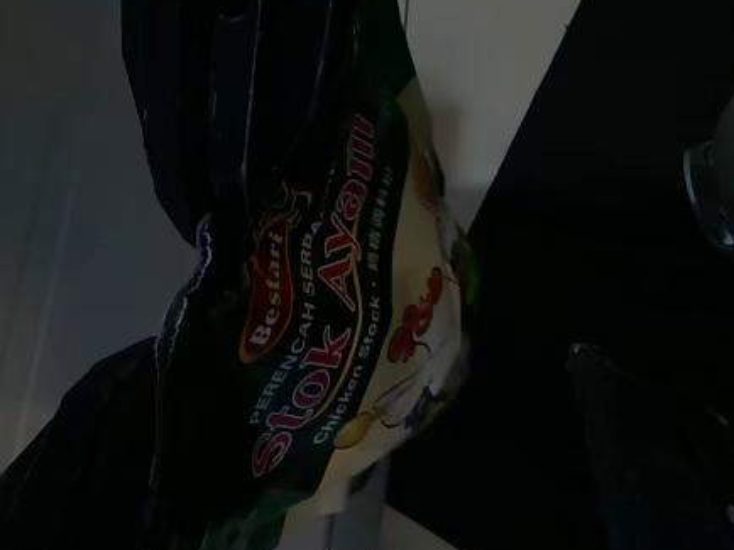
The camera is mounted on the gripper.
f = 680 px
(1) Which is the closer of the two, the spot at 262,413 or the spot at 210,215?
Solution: The spot at 210,215.
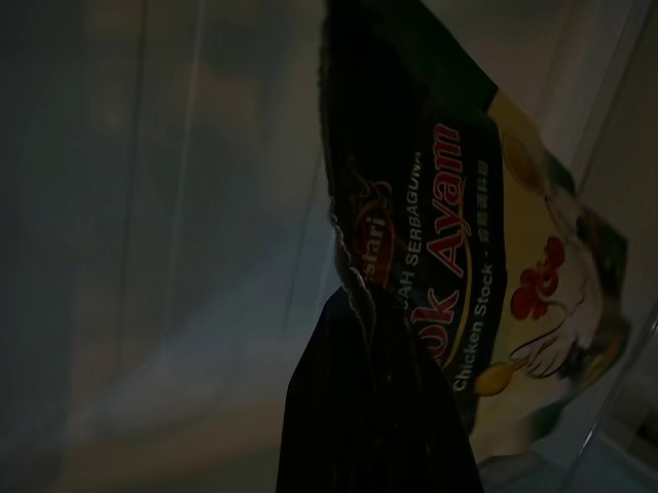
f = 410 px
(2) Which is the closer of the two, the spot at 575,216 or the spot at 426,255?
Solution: The spot at 426,255.
